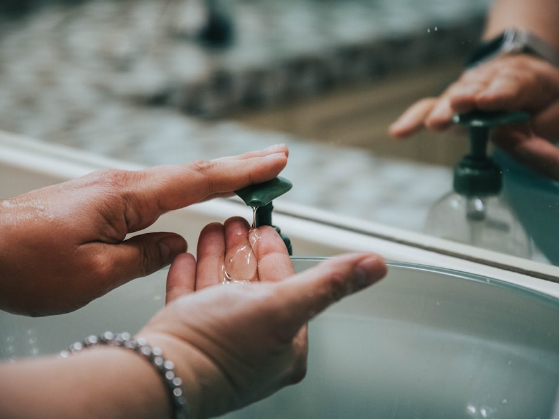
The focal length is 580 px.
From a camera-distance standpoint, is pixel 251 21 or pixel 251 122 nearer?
pixel 251 122

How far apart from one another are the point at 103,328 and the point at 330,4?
1.21 metres

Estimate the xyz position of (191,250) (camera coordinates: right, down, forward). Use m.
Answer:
(-0.08, 0.04, 0.57)

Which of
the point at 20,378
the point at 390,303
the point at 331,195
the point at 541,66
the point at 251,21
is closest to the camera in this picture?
the point at 20,378

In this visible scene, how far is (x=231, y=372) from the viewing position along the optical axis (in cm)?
34

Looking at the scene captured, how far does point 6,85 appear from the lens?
3.81ft

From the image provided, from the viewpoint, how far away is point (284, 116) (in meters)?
1.16

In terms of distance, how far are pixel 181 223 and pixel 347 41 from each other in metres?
0.72

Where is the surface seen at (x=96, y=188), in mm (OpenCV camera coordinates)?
(-142, -17, 456)

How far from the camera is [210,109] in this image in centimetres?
120

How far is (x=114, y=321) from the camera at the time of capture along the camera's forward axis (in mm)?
451

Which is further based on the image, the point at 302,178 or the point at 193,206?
the point at 302,178

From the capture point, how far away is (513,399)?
0.40 m

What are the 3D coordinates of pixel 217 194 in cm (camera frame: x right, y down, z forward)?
(-5, -1, 48)

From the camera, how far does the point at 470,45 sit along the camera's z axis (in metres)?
0.63

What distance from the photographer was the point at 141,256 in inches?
18.2

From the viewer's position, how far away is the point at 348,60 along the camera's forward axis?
1171mm

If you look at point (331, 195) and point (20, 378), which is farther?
point (331, 195)

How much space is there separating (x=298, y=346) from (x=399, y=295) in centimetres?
11

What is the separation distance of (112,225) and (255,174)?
0.12 m

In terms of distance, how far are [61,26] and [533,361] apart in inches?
57.2

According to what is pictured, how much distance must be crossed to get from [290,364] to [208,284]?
95mm

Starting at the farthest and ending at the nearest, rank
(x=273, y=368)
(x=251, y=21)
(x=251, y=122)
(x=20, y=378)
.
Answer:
(x=251, y=21), (x=251, y=122), (x=273, y=368), (x=20, y=378)
